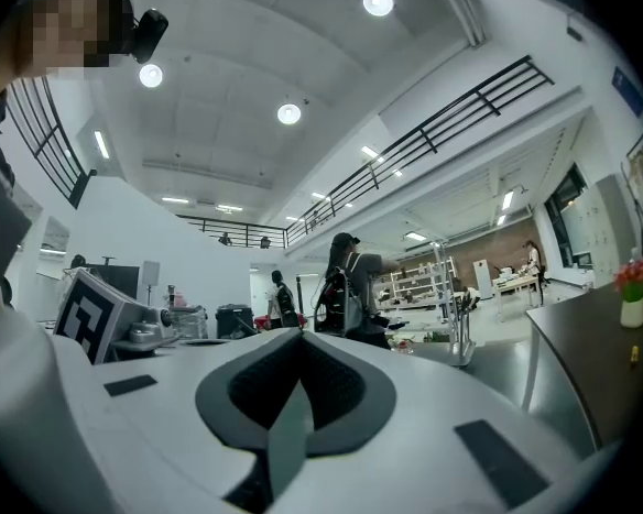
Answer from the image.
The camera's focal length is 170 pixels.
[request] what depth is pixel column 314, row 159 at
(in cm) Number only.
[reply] 464
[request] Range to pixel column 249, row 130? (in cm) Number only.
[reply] 387
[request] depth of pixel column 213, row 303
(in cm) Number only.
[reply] 260
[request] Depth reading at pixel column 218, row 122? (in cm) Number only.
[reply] 340
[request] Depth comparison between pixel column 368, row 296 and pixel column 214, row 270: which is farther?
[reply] pixel column 214, row 270
